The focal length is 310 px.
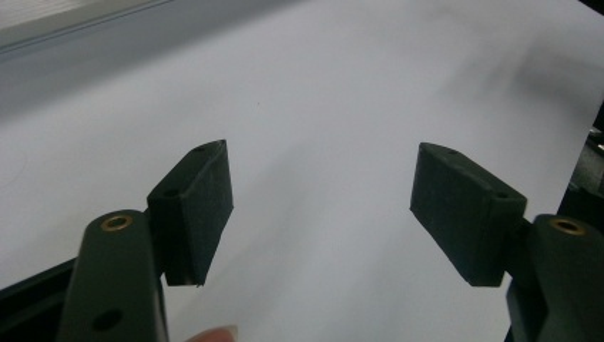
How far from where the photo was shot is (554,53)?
35.2cm

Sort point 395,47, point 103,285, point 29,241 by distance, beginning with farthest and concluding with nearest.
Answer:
point 395,47
point 29,241
point 103,285

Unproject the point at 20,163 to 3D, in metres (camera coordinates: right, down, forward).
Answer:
(-0.137, -0.004, 0.149)

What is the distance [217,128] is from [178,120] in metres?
0.023

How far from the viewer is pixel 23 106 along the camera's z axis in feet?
0.536

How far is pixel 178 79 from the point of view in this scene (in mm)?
199

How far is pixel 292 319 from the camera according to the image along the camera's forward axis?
14.5 cm

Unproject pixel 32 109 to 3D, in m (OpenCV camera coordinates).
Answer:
(-0.144, -0.033, 0.164)

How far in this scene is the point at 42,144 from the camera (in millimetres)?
156

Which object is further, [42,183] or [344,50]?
[344,50]

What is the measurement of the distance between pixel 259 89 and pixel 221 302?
13.6cm

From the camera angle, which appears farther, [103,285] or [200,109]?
[200,109]

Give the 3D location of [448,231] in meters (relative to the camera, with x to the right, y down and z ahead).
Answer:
(0.043, 0.018, 0.091)

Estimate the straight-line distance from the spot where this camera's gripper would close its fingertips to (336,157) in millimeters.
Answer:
92

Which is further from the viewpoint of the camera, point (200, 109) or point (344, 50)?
point (344, 50)

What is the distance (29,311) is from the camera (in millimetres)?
61

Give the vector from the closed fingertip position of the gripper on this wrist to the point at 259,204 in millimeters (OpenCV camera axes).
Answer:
(-28, 23, 62)

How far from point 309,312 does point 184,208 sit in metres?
0.101

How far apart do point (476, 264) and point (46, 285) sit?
10.0 cm

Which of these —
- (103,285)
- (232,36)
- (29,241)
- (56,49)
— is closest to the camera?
(103,285)

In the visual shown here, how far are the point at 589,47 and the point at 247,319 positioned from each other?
506 millimetres

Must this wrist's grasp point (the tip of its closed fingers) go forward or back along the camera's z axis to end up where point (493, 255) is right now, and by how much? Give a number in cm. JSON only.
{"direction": "back", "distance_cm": 2.8}

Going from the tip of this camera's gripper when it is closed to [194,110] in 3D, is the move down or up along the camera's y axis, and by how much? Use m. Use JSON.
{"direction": "up", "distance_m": 0.033}

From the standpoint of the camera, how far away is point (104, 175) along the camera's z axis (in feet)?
0.512

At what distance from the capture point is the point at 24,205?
0.140m

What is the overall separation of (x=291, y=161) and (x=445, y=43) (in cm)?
21.6

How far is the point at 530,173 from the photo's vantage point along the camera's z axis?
0.788 feet
